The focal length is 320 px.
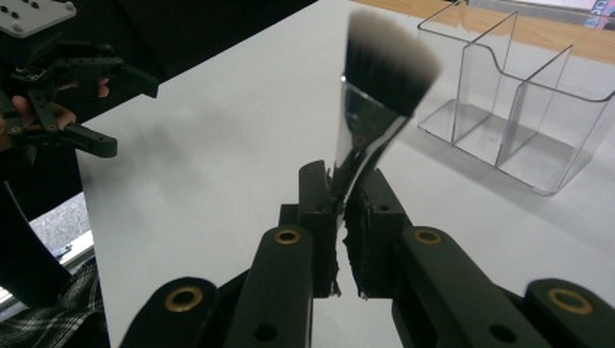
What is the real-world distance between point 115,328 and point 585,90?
0.393m

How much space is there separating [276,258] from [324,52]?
43.3 cm

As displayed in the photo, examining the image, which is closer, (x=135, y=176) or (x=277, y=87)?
(x=135, y=176)

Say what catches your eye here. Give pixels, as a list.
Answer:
- makeup brush (377, 93)

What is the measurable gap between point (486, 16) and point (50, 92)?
0.380m

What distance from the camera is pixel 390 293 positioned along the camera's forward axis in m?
0.080

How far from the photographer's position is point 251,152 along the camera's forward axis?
34.6 cm

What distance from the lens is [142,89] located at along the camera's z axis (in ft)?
1.138

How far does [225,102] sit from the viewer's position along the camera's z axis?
42.8 centimetres

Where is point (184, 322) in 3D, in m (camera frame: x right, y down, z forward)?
(-0.020, 0.024, 0.051)

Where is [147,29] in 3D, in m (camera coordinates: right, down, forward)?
(-0.560, -0.505, 1.098)

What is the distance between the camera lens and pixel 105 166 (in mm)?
394

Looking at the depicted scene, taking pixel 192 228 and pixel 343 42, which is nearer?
pixel 192 228

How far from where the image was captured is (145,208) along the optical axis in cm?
32.9

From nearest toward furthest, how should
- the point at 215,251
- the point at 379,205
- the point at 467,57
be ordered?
the point at 379,205 < the point at 467,57 < the point at 215,251

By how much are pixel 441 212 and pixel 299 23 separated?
0.427 metres

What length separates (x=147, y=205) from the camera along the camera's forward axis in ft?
1.088

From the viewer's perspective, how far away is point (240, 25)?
1260mm
